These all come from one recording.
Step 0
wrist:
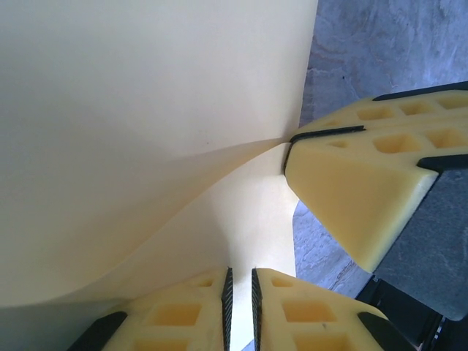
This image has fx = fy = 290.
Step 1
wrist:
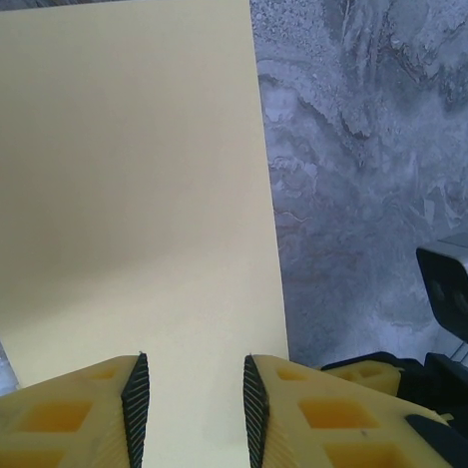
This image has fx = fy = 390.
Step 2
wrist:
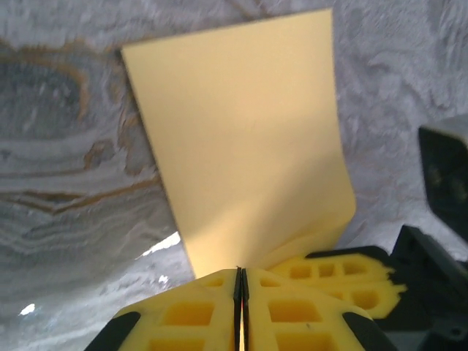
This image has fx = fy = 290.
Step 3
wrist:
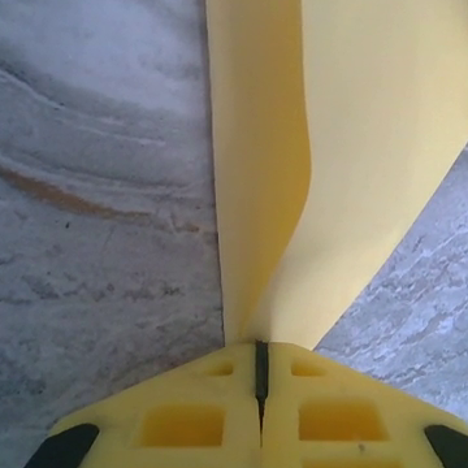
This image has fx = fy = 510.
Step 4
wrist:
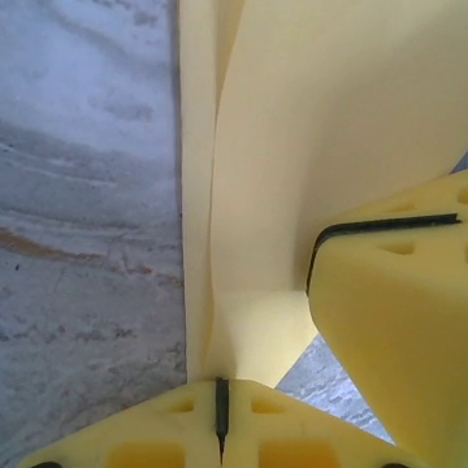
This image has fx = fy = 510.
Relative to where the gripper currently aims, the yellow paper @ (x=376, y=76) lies 1 inch to the right and 2 inches up.
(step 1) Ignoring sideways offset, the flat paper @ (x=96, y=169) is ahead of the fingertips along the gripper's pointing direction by 2 inches.
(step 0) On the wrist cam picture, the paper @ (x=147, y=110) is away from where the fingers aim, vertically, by 2 inches up.
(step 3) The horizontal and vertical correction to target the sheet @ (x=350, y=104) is 1 inch to the right and 2 inches up.
